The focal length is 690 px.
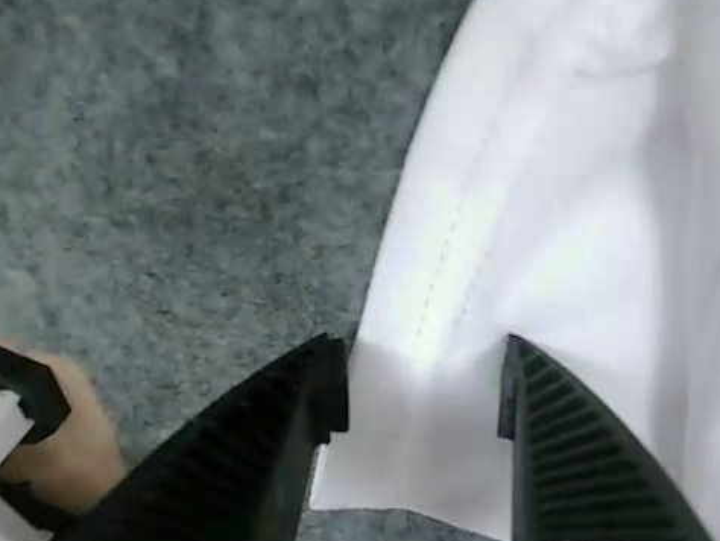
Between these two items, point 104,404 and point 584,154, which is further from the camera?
point 104,404

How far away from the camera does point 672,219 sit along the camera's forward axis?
98 mm

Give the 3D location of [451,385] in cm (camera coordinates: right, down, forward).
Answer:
(1.7, 2.1, 12.4)

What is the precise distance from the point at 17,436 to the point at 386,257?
0.288 feet

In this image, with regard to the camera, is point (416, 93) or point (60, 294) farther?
point (60, 294)

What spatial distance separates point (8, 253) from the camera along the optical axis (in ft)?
0.419

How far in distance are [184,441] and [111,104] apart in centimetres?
5.1

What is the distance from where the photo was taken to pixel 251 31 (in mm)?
95

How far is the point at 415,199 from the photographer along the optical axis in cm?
10.4

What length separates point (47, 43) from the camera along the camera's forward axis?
102 mm

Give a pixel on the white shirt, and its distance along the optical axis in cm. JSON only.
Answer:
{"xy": [597, 210], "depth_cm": 9.9}

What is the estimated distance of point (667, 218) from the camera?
0.320 feet

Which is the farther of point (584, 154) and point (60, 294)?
point (60, 294)

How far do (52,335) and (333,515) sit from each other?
0.226ft

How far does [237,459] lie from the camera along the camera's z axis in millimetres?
99

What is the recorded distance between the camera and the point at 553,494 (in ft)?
0.292

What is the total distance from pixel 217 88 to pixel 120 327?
2.18 inches

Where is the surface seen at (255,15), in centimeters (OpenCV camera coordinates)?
(-1.4, -3.4, 9.3)
